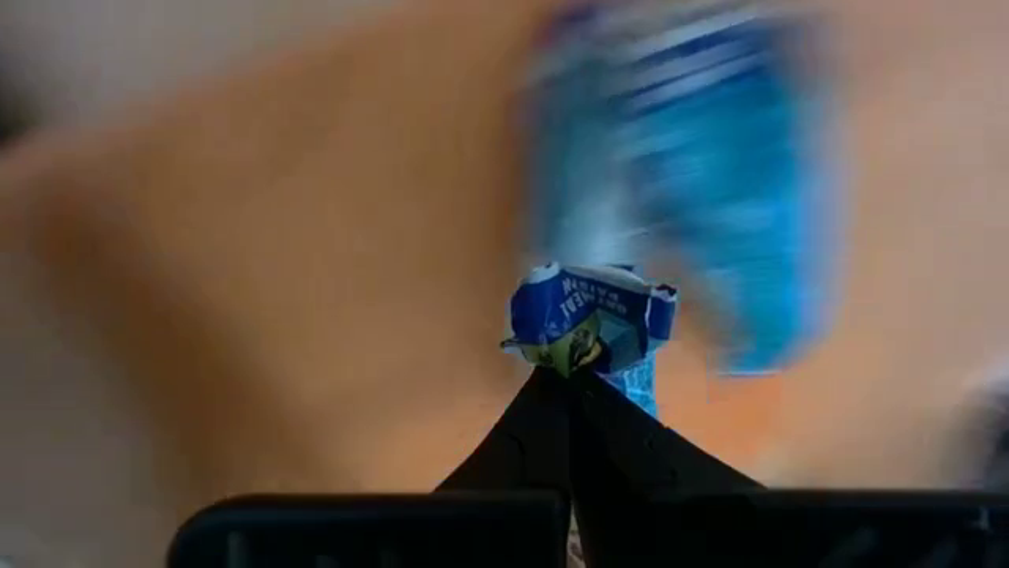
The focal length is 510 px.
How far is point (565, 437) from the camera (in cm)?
7.3
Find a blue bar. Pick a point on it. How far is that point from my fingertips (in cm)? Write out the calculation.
Where the fingertips would meet: at (556, 379), depth ≈ 11.0 cm
Blue bar: at (591, 316), depth ≈ 10.2 cm
Forward = object depth - fingertip depth = 10.2 - 11.0 = -0.8 cm
Right of the fingertips ≈ 0.6 cm
Down from the fingertips ≈ -1.4 cm
Distance = √(forward² + right² + down²) = √((-0.8)² + 0.6² + (-1.4)²) = 1.7 cm
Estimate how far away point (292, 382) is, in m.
0.16
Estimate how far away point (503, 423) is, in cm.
7.6
